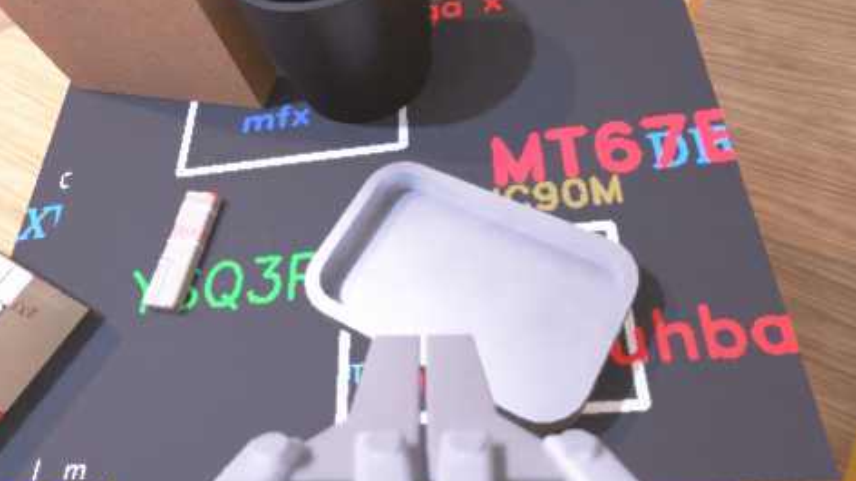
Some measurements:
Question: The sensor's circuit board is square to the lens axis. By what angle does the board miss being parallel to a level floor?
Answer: about 30°

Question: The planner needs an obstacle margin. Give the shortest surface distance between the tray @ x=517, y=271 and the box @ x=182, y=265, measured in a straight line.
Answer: about 2.1 inches

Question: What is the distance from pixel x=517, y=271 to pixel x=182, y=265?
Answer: about 5.1 inches

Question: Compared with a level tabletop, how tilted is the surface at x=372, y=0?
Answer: about 89°

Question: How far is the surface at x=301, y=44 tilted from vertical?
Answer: about 3°

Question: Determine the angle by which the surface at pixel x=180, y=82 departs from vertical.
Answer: about 0°

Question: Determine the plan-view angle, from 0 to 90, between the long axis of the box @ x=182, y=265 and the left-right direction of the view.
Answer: about 80°

